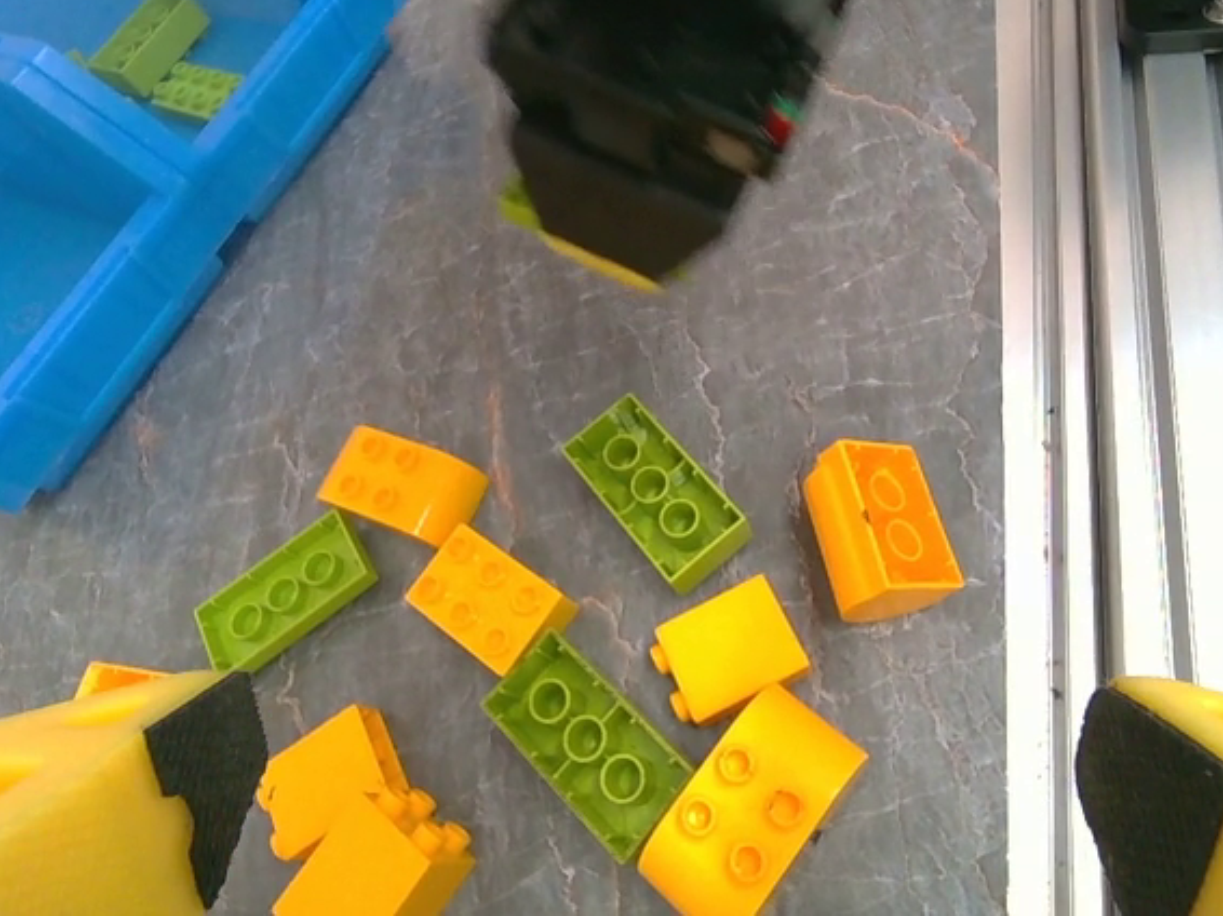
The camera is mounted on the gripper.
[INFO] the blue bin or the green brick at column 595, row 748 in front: The green brick.
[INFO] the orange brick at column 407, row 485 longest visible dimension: 2.2 inches.
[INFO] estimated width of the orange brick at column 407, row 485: 1.2 inches.
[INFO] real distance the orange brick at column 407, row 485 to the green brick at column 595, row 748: 4.5 inches.
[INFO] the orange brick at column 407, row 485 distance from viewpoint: 12.1 inches.
